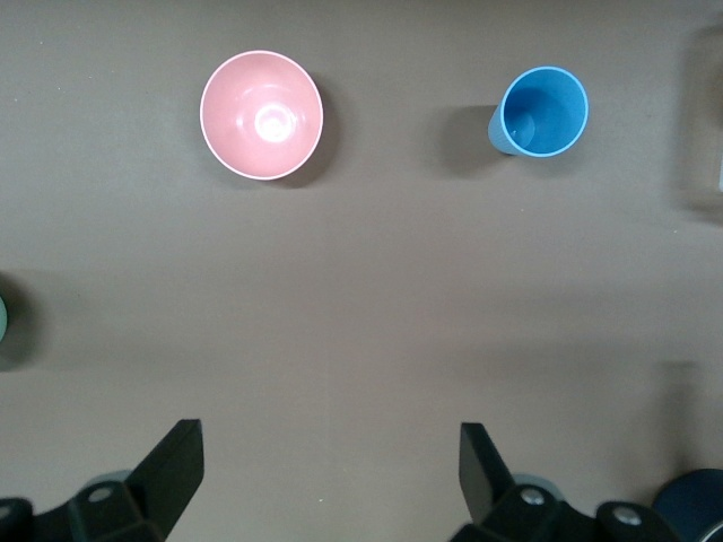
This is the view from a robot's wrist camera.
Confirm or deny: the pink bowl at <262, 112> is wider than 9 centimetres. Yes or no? Yes
